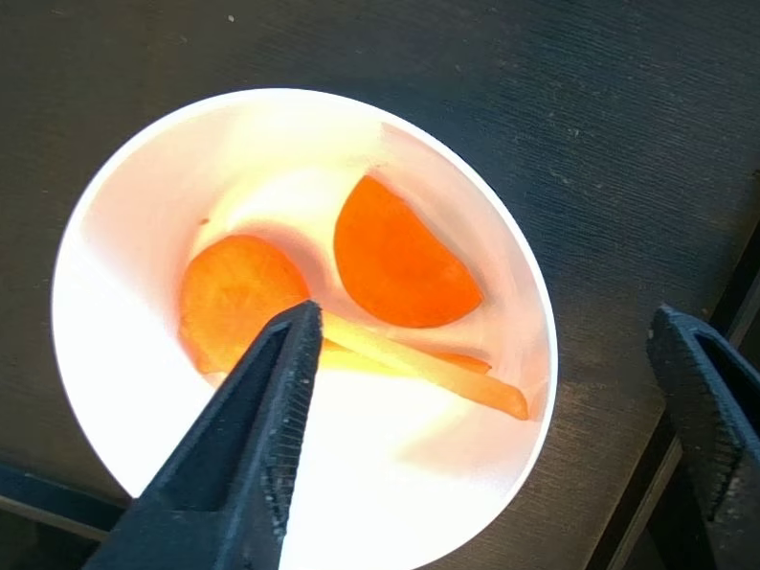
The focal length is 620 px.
width check, the scraps vs 75 mm: is it wider
Answer yes or no.
No.
Give the true size of the scraps along its longest axis. Report lengths in mm.
~44 mm.
The scraps — depth (mm)?
~179 mm.
